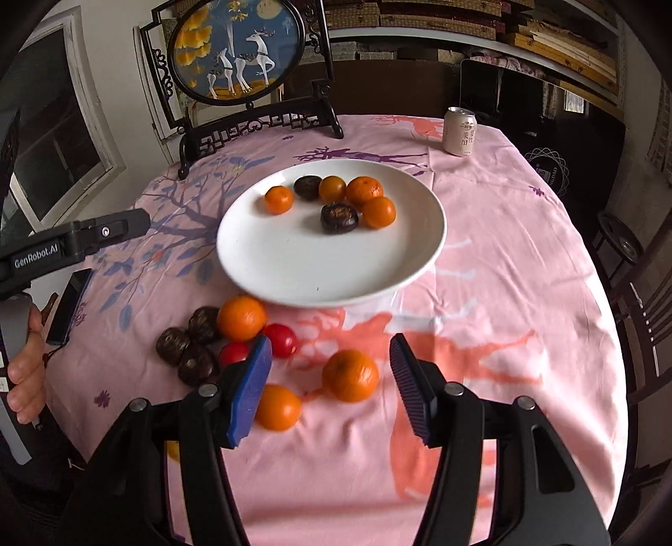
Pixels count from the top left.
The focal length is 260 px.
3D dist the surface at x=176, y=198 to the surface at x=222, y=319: 37.7 centimetres
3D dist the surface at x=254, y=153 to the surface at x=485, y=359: 54.7 centimetres
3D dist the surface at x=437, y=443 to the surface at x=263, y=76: 64.1 centimetres
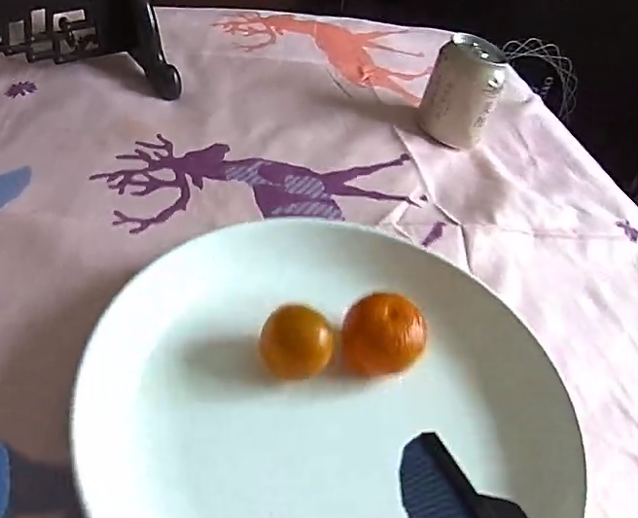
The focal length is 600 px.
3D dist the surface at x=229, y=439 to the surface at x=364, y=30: 53.5 centimetres
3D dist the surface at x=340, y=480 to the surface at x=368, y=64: 44.8 centimetres
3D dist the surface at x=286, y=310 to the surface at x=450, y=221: 18.5 centimetres
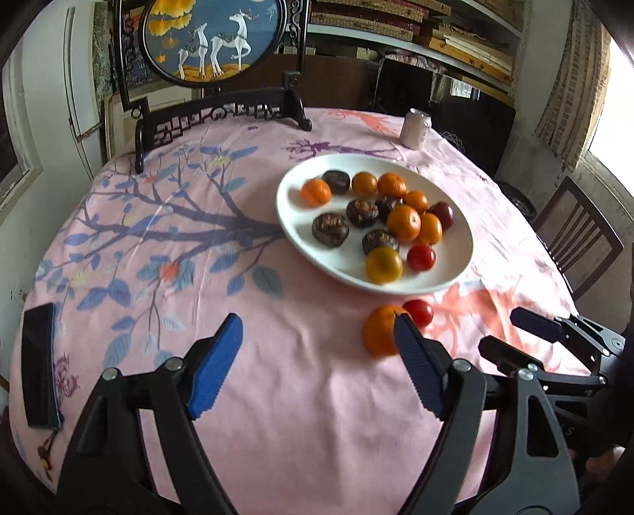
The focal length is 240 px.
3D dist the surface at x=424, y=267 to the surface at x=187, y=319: 24.3 centimetres
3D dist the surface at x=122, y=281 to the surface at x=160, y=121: 35.3 centimetres
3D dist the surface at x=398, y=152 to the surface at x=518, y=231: 29.6 centimetres
